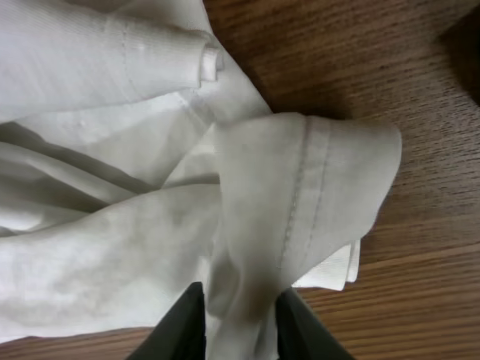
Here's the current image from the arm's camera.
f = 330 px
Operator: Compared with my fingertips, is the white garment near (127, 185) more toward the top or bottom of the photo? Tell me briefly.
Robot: The white garment near (127, 185) is closer to the top edge than the fingertips.
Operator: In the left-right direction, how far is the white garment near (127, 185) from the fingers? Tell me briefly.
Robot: 49 mm to the left.
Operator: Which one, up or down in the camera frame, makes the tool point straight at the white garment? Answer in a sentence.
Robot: The answer is up.
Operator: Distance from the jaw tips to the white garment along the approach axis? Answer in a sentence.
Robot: The white garment is 49 mm ahead.
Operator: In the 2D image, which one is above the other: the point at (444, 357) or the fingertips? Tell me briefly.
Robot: In the 2D image, the fingertips are above the point at (444, 357).
